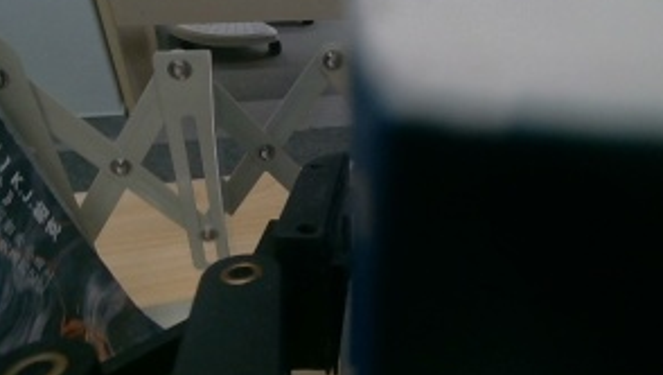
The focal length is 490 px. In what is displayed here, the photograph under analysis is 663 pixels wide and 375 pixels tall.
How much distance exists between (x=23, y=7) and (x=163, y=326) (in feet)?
4.179

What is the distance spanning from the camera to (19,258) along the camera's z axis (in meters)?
0.190

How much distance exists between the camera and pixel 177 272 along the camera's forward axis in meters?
0.321

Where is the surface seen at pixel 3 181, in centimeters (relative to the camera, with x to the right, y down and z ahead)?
(-11.7, -0.2, 18.8)

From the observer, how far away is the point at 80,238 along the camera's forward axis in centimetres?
22.8

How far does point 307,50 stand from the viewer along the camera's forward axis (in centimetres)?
200.4

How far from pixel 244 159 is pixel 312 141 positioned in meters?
1.274

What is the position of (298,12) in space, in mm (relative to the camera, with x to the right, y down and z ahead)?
(-91, -503, 1401)

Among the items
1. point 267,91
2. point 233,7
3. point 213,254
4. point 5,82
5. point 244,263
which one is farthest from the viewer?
point 267,91

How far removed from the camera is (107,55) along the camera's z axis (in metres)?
1.368

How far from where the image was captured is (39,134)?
0.221 meters

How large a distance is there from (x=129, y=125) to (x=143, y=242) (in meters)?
0.128

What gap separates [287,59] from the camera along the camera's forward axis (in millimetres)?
1943

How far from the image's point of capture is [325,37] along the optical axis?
2.106m

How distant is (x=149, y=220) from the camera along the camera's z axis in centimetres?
35.6

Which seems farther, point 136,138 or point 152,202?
point 152,202

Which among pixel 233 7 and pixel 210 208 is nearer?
pixel 210 208

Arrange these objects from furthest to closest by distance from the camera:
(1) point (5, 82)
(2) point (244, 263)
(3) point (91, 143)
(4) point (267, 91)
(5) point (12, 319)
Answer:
(4) point (267, 91), (3) point (91, 143), (1) point (5, 82), (5) point (12, 319), (2) point (244, 263)

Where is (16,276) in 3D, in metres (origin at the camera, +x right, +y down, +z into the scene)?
(-0.112, 0.032, 0.188)

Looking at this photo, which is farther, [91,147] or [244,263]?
[91,147]

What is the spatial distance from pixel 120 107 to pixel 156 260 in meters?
1.280

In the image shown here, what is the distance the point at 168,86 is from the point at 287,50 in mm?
1850

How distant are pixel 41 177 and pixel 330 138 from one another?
4.418ft
